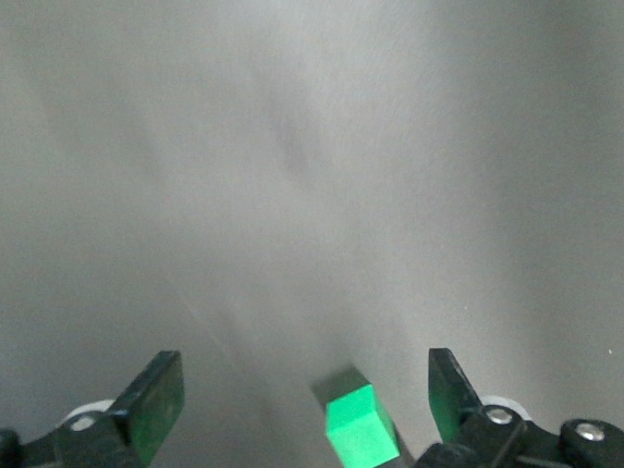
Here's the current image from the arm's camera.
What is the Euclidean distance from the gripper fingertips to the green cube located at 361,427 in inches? 5.1
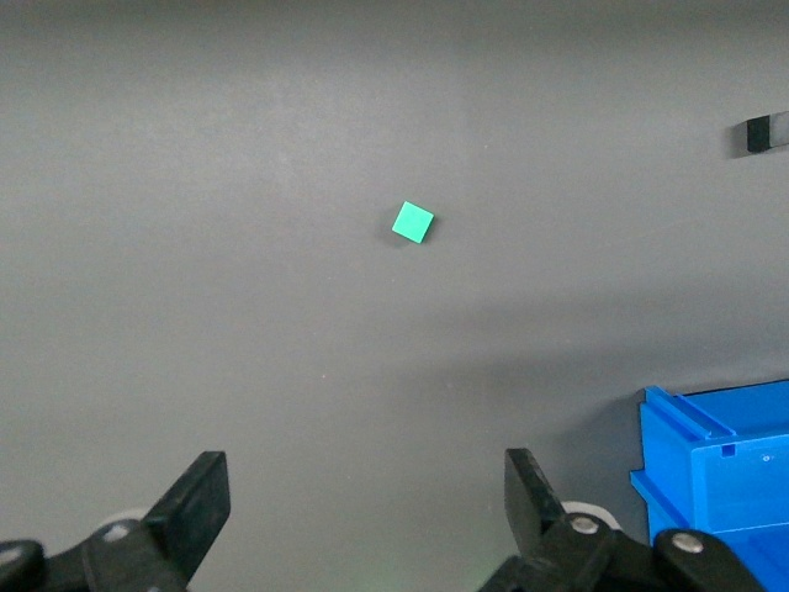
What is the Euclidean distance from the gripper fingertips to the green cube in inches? 16.2
